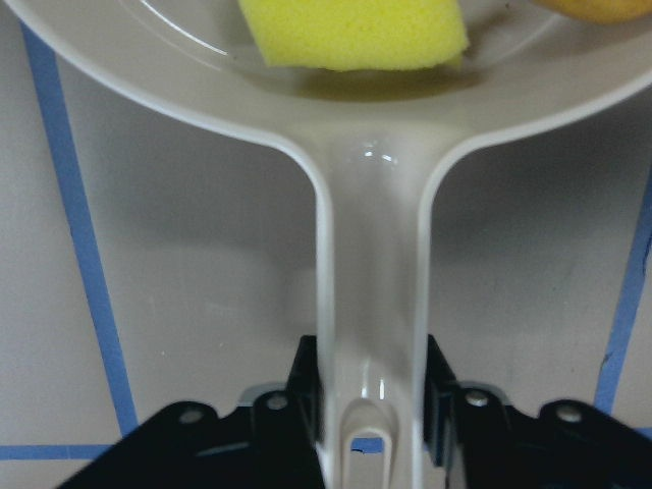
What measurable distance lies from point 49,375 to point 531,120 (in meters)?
0.23

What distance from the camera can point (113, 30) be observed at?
0.472 ft

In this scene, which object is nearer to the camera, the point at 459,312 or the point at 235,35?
the point at 235,35

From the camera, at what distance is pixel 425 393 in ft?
0.43

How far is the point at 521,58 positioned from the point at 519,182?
0.169ft

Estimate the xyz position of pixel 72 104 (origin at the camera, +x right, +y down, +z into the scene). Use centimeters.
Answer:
(-10.0, -5.3, 18.1)

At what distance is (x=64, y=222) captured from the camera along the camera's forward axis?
7.82 inches

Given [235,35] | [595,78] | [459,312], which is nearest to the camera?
[595,78]

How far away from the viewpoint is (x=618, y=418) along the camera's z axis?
0.798ft

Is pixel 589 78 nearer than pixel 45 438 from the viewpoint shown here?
Yes

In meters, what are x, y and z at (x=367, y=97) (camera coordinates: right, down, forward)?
(0.012, -0.052, 0.168)

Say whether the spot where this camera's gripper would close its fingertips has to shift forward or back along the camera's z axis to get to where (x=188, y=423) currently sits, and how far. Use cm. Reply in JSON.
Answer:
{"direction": "back", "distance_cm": 5.9}

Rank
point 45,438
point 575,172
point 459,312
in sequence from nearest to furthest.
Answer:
point 575,172
point 459,312
point 45,438

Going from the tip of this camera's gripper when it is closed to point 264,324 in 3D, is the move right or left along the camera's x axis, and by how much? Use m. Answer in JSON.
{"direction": "left", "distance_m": 0.044}

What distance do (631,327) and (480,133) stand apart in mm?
154

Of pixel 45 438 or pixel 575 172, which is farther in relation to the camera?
pixel 45 438

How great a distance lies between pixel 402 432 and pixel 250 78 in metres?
0.13

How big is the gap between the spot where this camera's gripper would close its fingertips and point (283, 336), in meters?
0.07

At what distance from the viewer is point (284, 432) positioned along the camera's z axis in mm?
88

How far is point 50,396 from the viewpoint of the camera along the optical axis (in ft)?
0.76

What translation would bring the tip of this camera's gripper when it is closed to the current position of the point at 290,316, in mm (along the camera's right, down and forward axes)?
(-31, -5, 58)

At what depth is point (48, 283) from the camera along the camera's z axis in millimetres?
209

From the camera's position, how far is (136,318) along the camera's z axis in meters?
0.22

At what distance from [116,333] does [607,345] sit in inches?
9.09

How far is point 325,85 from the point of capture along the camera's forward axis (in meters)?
0.17

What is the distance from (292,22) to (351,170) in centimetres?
4.7

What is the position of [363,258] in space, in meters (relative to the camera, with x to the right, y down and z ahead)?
(0.009, 0.005, 0.154)
